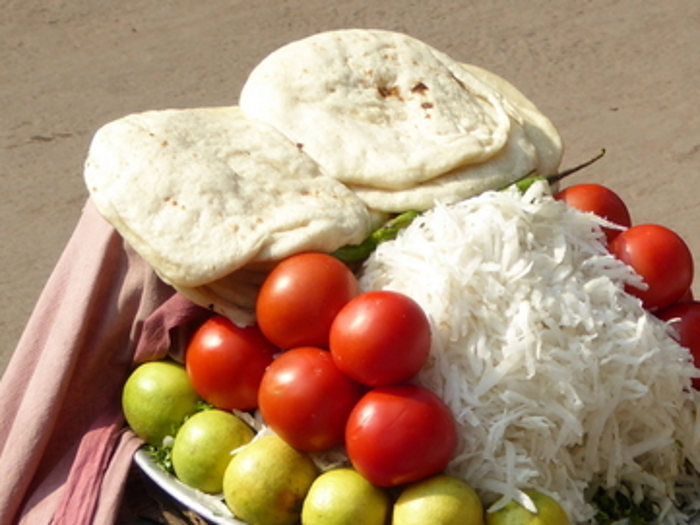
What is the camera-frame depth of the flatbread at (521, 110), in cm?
252.1
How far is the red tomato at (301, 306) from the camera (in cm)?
202.3
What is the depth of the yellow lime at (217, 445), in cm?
207.6
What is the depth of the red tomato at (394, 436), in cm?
193.5
